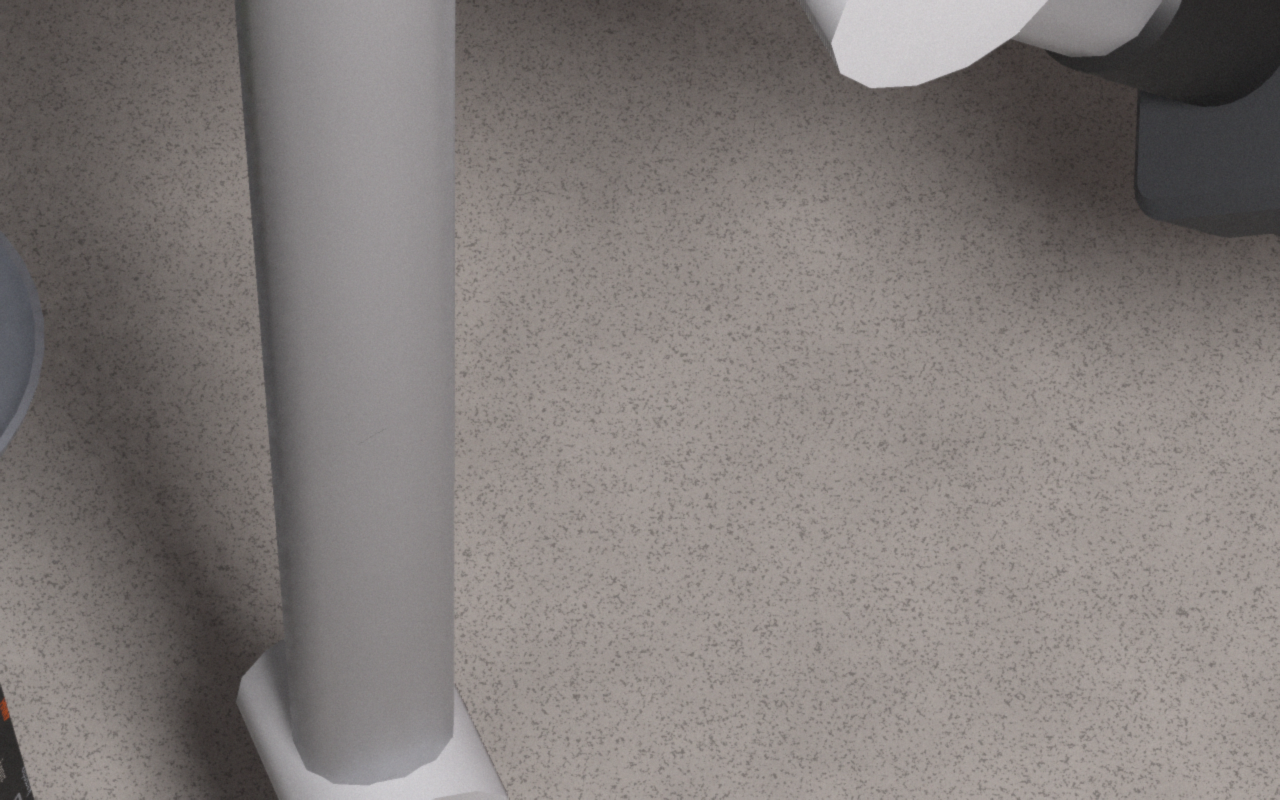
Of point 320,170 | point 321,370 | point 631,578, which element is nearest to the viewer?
point 320,170

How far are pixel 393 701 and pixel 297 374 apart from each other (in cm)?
14.3

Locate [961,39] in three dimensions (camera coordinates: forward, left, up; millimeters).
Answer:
(785, -67, 75)

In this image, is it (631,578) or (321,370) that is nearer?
(321,370)

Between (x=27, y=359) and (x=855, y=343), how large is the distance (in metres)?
0.271

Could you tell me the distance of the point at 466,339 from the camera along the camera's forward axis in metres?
1.250

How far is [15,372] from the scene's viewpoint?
121.8 cm

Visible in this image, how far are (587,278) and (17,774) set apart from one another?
0.271 m

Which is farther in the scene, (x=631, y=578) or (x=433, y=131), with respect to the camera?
(x=631, y=578)

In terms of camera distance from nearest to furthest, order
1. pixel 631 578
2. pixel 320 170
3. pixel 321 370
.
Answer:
pixel 320 170 < pixel 321 370 < pixel 631 578

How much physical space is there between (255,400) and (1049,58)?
30.3cm

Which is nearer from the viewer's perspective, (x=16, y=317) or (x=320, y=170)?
(x=320, y=170)

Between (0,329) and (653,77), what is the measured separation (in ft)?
0.797

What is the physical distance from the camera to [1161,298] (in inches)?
49.66

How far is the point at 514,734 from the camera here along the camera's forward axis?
117.4cm

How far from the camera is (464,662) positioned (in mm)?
1187

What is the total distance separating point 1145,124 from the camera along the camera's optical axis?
0.880 meters

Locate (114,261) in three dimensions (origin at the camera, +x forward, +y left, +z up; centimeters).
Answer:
(126.4, 17.6, 4.6)

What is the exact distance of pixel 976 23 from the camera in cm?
78.3

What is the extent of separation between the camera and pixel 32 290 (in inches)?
47.80

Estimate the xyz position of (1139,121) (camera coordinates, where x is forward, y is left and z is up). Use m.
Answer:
(0.882, -0.117, 0.065)

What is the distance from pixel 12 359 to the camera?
4.008ft

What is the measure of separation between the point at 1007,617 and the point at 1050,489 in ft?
0.163
